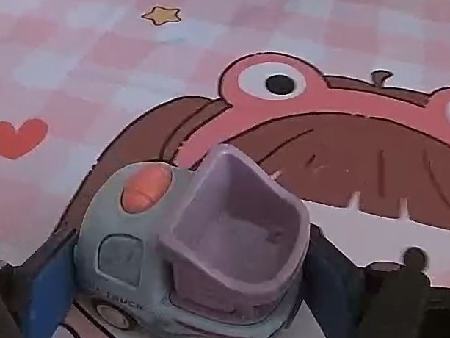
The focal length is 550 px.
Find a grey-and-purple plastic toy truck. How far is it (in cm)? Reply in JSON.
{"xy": [196, 257], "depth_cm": 10.6}
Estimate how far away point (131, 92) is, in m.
0.230
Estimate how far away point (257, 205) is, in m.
0.124
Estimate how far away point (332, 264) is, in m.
0.106
